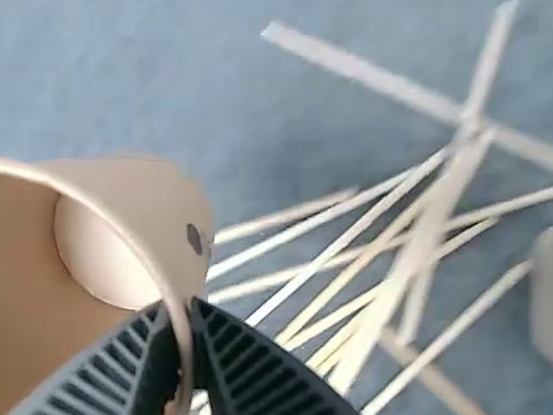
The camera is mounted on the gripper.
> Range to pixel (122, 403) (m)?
Roughly 0.095 m from the viewpoint.
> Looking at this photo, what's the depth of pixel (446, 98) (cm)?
It's about 33.2 cm away.
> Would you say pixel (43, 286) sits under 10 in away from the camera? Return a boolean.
True
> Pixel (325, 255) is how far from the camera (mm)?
Its depth is about 315 mm.
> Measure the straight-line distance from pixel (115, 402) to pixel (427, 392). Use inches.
It's about 9.4 in.
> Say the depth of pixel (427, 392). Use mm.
Approximately 302 mm.
